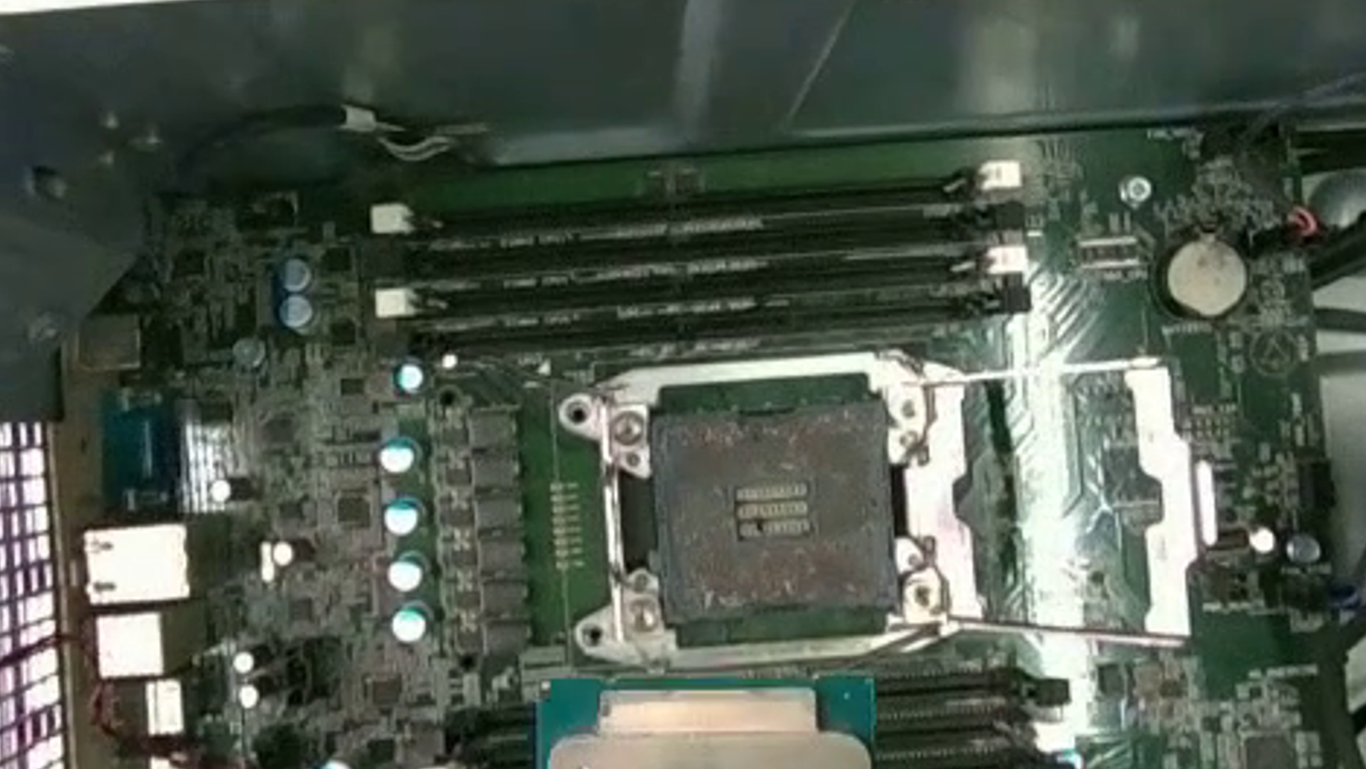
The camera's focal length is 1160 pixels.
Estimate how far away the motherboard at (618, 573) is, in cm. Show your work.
Physical size ≈ 30.0 cm
Endpoints: (90, 596), (1326, 544)
Apparent size = sqrt((1326 - 90)^2 + (596 - 544)^2) = 1237 px
Depth = focal length * physical size / apparent size = 1160 * 30.0 / 1237 = 28.1 cm
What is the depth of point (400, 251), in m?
0.276
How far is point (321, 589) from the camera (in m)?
0.290
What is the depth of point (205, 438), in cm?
29.0
